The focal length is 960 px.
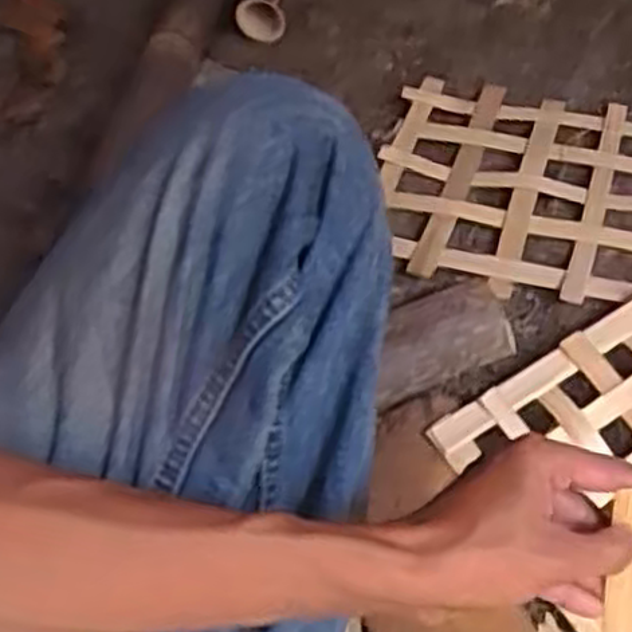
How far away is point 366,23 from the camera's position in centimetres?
109.5

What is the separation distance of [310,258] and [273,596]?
0.148 meters

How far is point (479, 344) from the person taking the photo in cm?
78.9

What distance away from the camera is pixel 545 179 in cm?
91.4

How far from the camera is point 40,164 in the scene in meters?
1.008

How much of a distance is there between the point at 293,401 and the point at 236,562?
90 mm

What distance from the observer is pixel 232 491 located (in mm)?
447

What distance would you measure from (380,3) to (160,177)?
781 millimetres

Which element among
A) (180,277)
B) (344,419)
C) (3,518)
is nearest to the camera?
(3,518)

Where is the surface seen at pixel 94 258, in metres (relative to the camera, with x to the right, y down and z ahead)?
(-0.097, -0.026, 0.450)

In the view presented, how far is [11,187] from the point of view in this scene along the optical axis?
0.995 m

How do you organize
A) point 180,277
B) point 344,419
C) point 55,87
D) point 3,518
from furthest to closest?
point 55,87, point 344,419, point 180,277, point 3,518

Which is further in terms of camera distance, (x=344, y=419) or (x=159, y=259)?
(x=344, y=419)

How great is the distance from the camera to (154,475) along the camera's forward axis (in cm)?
44.6

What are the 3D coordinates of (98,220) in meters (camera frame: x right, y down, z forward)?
(-0.096, -0.043, 0.451)

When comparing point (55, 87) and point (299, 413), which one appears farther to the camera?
point (55, 87)

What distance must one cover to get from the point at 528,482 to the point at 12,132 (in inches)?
30.38

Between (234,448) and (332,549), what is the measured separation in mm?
65

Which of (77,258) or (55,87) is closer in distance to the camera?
(77,258)

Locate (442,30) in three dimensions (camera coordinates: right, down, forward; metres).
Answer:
(0.147, -0.334, 1.098)

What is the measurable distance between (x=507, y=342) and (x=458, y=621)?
244 mm

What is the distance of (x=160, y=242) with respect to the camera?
0.441 meters

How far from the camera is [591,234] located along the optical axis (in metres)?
0.859
